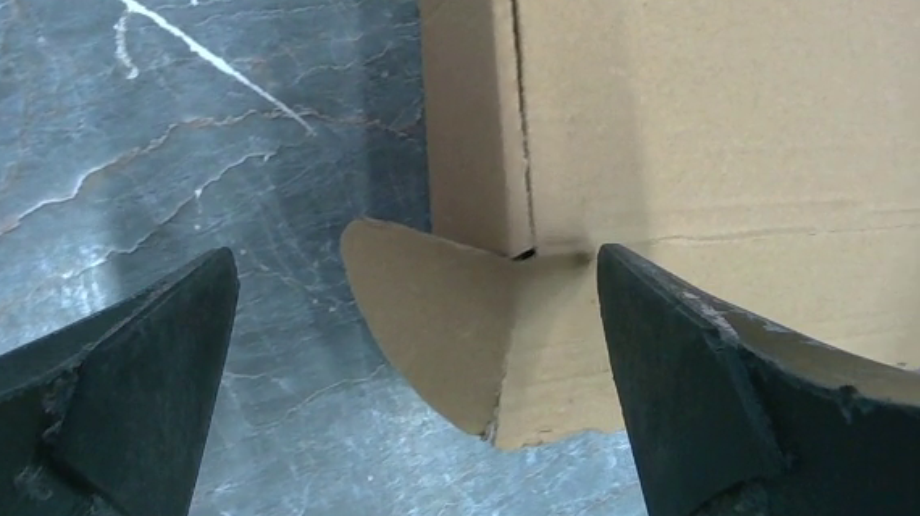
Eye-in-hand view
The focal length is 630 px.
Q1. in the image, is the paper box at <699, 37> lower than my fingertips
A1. No.

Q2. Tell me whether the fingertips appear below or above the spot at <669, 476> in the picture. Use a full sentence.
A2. In the picture, the fingertips are above the spot at <669, 476>.

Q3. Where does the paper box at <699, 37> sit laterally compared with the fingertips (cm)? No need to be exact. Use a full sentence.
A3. Compared with the fingertips, the paper box at <699, 37> sits off to the side by 8 cm right.

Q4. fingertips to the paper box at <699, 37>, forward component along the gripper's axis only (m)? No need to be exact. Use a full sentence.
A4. The gripper's remaining advance to be level with the paper box at <699, 37> is 0.05 m.

